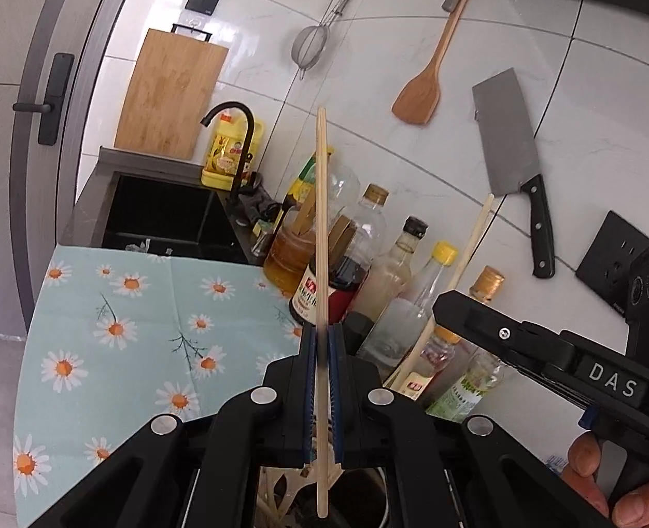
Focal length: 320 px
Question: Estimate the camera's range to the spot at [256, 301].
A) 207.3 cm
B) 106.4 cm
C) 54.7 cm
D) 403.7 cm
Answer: C)

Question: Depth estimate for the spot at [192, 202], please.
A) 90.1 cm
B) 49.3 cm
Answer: A)

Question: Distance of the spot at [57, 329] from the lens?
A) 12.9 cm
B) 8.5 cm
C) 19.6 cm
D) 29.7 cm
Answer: D)

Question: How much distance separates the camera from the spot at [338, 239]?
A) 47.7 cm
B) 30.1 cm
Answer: A)

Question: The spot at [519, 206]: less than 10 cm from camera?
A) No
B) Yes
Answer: A)

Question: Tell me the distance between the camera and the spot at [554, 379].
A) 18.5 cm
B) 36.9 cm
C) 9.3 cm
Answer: C)

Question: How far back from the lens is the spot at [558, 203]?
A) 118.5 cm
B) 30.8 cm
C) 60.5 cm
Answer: B)

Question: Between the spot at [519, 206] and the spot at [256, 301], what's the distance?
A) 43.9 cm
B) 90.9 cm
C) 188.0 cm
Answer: A)

